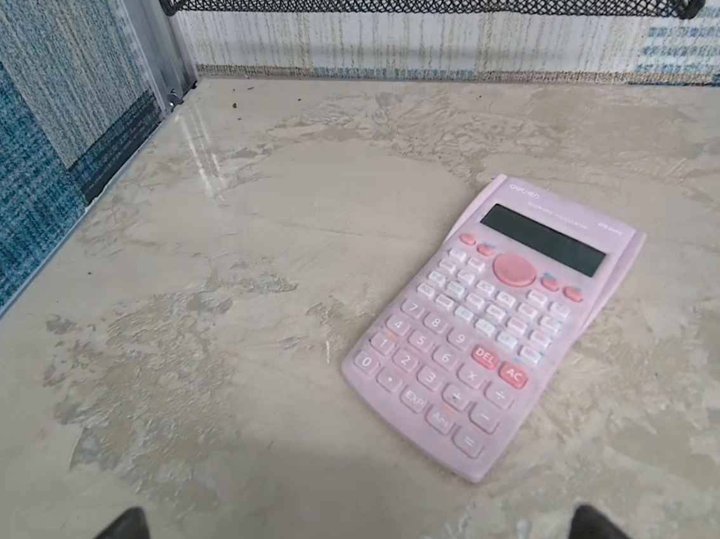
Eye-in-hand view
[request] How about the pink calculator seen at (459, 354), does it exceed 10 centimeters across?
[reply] Nope.
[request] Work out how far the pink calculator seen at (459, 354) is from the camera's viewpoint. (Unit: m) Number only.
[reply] 0.186
